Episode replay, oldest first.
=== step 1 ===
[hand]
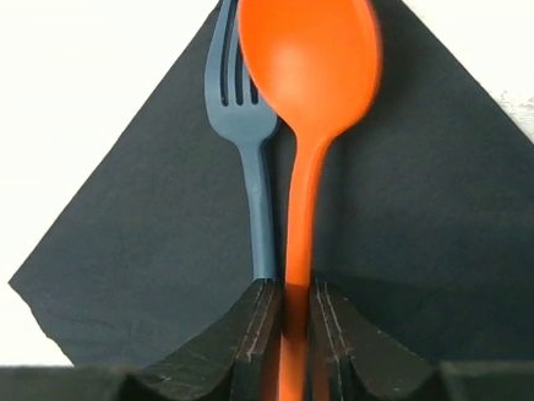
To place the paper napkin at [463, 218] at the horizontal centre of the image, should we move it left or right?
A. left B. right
A.
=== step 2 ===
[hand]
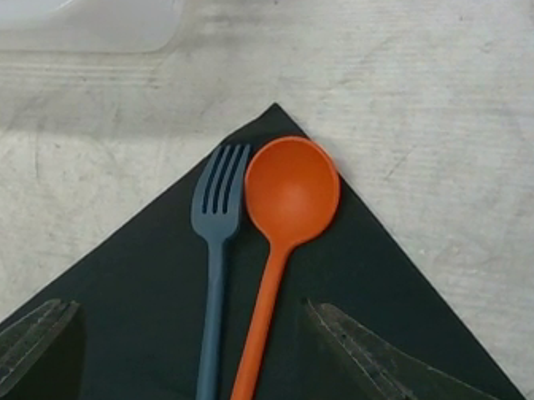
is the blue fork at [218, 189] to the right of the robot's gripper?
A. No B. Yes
B.
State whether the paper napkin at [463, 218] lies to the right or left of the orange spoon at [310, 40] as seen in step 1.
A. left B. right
B.
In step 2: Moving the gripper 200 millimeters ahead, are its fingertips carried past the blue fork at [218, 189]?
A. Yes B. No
A.
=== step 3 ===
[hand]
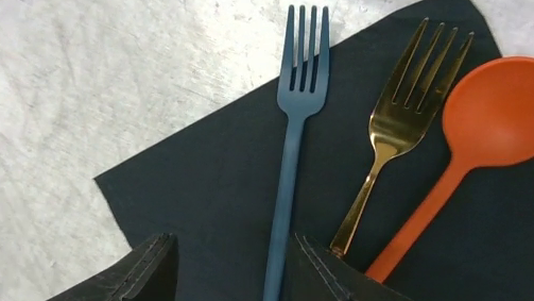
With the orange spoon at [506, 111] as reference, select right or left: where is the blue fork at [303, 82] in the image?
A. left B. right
A.
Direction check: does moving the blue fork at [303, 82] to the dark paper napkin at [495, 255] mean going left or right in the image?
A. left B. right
B.
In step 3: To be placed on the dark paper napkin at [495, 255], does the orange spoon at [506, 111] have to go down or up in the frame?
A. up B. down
B.
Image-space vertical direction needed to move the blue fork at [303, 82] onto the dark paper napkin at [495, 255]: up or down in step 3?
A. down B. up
A.
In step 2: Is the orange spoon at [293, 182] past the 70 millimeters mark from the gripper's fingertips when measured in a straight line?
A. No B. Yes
B.
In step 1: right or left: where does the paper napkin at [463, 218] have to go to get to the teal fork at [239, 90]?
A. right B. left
B.
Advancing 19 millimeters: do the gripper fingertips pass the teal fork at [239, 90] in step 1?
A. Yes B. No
B.
